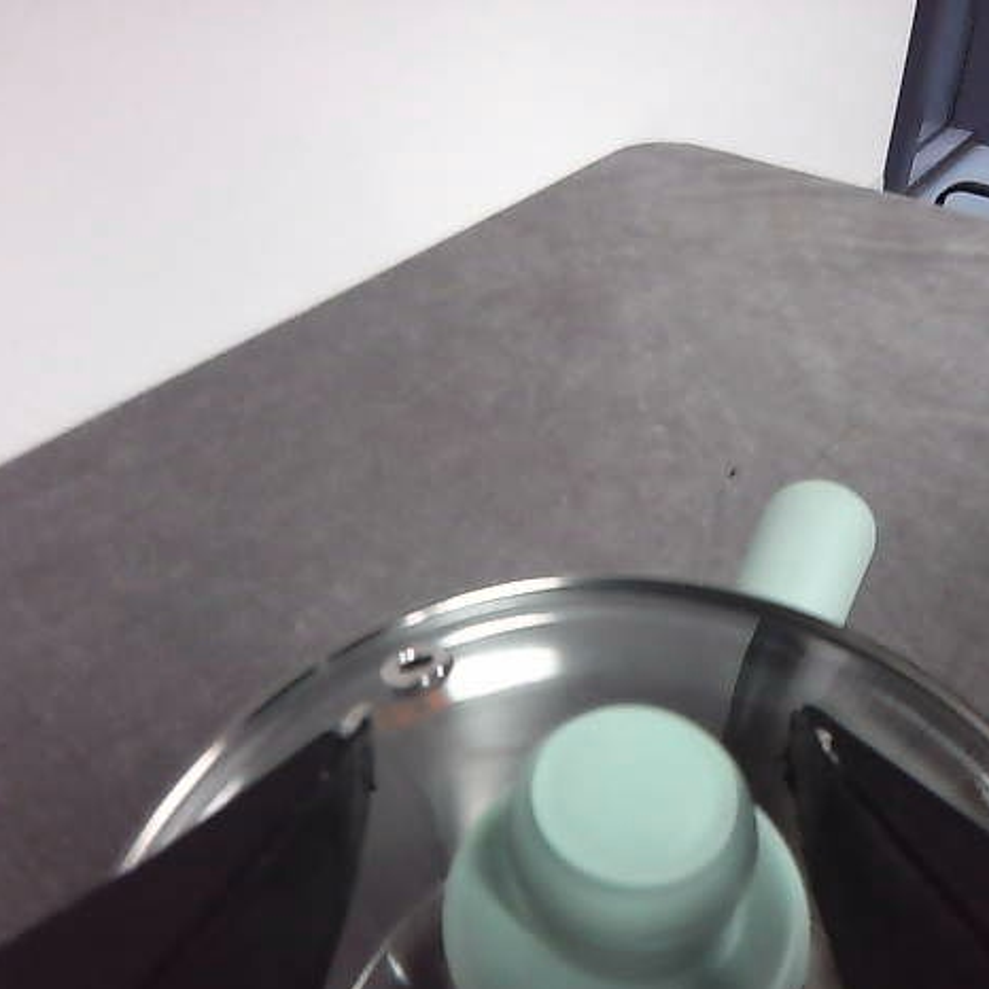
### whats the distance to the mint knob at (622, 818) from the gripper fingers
Roughly 0.011 meters.

